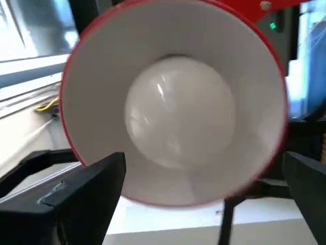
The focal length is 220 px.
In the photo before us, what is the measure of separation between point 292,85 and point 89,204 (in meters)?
3.27

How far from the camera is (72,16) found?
9.568 feet

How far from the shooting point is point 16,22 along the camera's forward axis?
2.02 meters

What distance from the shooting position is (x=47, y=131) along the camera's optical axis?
2778mm

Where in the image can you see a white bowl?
(178,110)

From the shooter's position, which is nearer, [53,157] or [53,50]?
[53,157]

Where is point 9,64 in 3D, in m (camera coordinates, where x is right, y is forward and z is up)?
(-0.916, 1.407, 0.345)

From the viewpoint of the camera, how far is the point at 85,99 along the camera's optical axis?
13.1 cm

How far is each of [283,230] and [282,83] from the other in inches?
123.14

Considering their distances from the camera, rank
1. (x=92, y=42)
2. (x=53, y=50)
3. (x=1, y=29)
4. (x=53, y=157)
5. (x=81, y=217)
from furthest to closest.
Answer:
1. (x=53, y=50)
2. (x=1, y=29)
3. (x=53, y=157)
4. (x=92, y=42)
5. (x=81, y=217)

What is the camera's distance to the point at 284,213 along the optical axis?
2.56 m

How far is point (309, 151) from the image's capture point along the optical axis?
100.25 inches

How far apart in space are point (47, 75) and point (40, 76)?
0.256ft

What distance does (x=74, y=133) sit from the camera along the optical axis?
0.13 m

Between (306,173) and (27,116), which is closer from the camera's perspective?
(306,173)

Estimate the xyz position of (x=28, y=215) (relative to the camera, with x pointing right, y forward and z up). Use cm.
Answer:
(-3.1, 5.3, -2.1)

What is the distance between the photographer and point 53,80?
1781mm

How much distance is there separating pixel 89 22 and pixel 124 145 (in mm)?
3362
